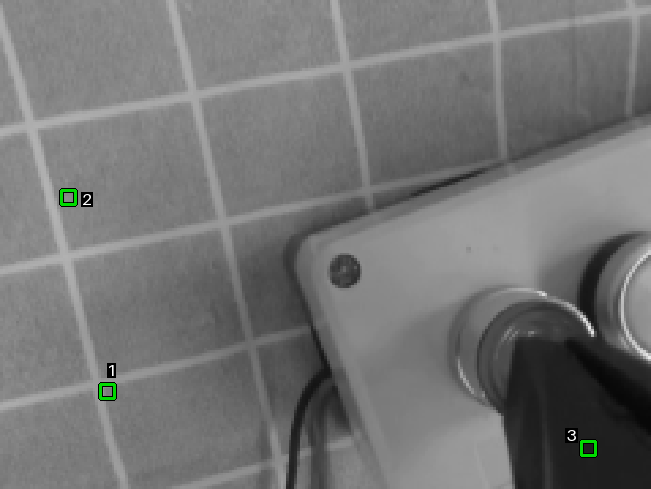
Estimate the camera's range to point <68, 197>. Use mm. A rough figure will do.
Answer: roughly 182 millimeters
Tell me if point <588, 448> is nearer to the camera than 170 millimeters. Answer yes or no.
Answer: yes
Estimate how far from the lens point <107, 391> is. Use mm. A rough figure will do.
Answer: roughly 186 millimeters
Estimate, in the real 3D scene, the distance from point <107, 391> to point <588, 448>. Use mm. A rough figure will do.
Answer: roughly 146 millimeters
